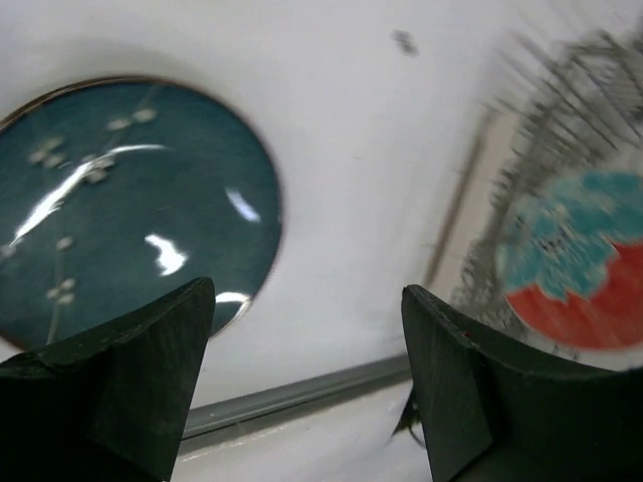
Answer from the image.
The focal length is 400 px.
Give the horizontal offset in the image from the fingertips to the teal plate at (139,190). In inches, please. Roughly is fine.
From here, 5 in to the left.

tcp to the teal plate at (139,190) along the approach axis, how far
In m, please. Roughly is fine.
The teal plate at (139,190): 0.12 m.

